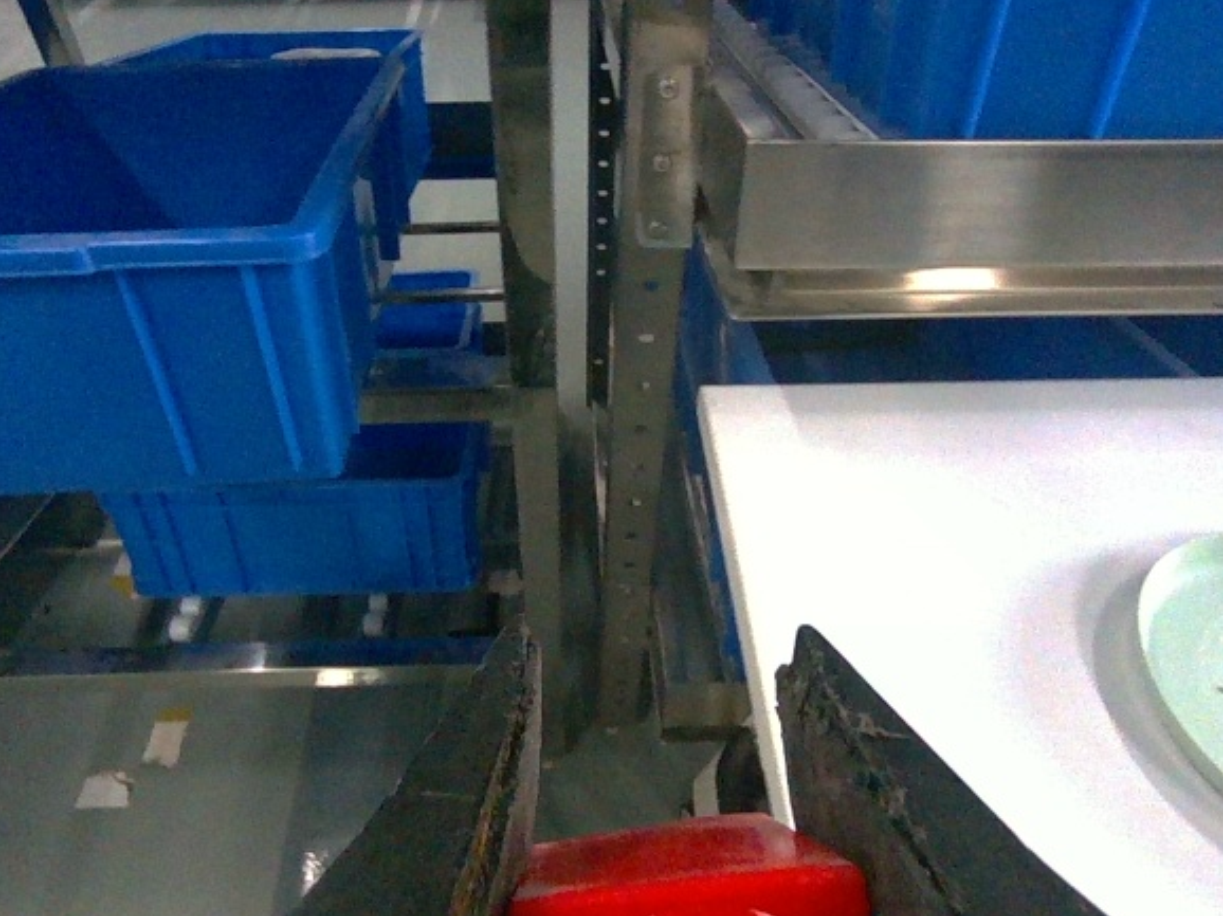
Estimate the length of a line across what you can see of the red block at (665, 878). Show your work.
Actual span ≈ 3.1 cm
Edges: (521, 878), (864, 878)
Span in pixels = 864 − 521 = 343 px
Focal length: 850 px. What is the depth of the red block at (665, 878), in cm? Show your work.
Distance from the camera = focal length × actual span / span in pixels = 850 × 3.1 / 343 = 7.7 cm
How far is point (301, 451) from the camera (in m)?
0.526
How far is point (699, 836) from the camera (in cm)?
8.5
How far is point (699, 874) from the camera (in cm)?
7.4
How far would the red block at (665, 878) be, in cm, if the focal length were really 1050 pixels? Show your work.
Distance from the camera = focal length × actual span / span in pixels = 1050 × 3.1 / 343 = 9.5 cm
